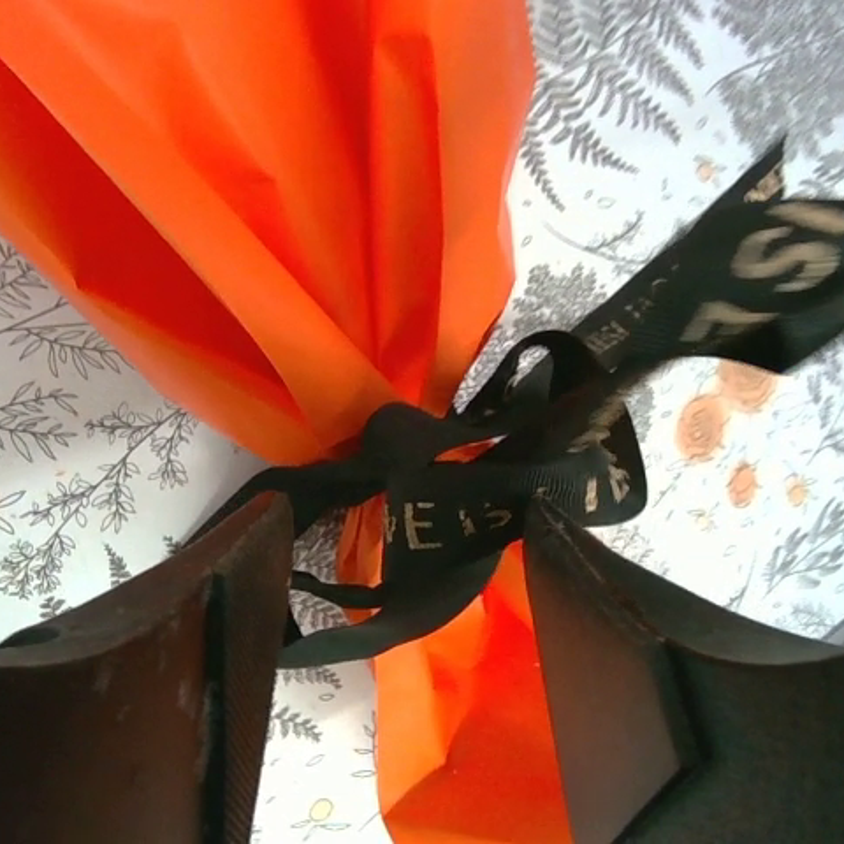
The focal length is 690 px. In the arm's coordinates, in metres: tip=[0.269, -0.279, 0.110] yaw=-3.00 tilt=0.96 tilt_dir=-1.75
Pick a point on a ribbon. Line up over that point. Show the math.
Ribbon: pixel (451, 521)
Where the gripper would land: (405, 510)
Offset right in the picture ≈ 0.008 m
Offset up in the picture ≈ -0.002 m
Picture right, in the arm's axes = (cos(yaw), sin(yaw)) = (cos(-3.00), sin(-3.00)) = (-0.990, -0.141)
Picture up, in the arm's axes = (-sin(yaw), cos(yaw)) = (0.141, -0.990)
Move = offset right × picture right + offset up × picture up = 0.008 × (-0.990, -0.141) + (-0.002) × (0.141, -0.990) = (-0.008, 0.001) m
New position = tip + move = (0.269, -0.279) + (-0.008, 0.001) = (0.261, -0.278) m
Length of the move = √((-0.008)² + 0.001²) = 0.008 m
Lined up before moving (within 0.02 m)? 0.008 < 0.02, so yes
